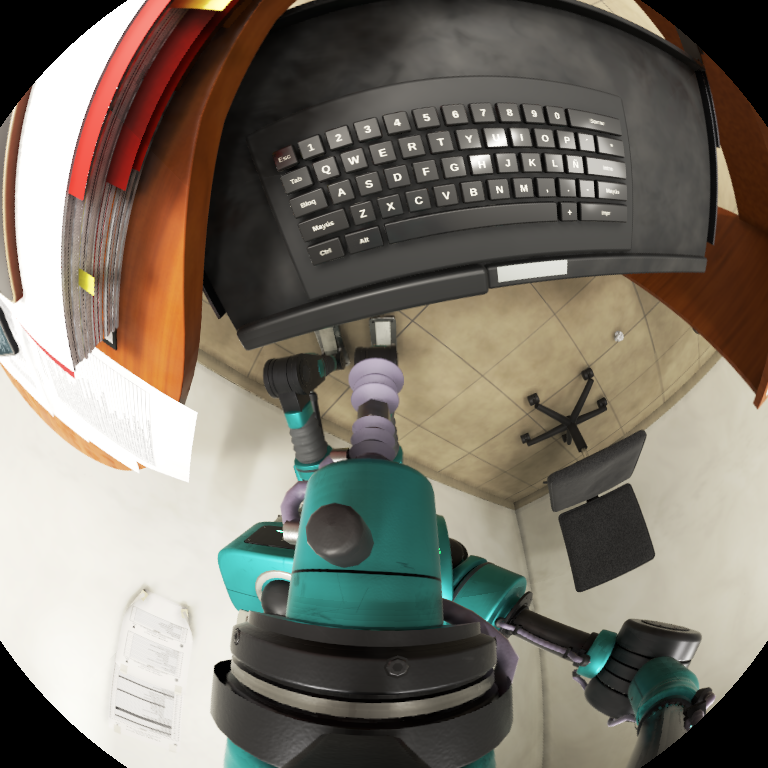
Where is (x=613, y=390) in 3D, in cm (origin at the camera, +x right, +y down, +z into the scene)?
(127.0, 3.6, 117.4)

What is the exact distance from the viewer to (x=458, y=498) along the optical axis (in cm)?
159.7

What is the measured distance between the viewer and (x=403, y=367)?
3.638ft

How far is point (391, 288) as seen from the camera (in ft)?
0.67

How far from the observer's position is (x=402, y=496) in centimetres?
6.4

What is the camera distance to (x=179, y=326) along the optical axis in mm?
147

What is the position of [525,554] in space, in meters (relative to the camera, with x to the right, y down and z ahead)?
(1.073, 1.292, 1.644)

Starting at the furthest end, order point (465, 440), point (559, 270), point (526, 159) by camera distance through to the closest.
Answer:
point (465, 440)
point (559, 270)
point (526, 159)

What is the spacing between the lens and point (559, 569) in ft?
4.45

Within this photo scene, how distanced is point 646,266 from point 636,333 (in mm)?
1234

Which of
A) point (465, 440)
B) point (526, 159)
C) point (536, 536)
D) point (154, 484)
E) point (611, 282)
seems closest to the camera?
point (526, 159)

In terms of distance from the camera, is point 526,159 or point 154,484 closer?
point 526,159

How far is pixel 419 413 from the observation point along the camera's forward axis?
1.28m

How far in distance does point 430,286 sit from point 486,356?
37.13 inches

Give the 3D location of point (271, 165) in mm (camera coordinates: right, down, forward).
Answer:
(-78, -152, 140)

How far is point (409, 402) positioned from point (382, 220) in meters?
1.09

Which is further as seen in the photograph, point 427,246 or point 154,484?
point 154,484

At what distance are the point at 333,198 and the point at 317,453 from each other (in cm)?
61.3

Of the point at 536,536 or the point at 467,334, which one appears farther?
the point at 536,536

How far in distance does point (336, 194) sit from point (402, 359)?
0.94 m

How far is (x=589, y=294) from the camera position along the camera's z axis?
84.8 cm

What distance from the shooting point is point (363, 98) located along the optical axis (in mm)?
111

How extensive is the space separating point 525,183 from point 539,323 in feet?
3.17
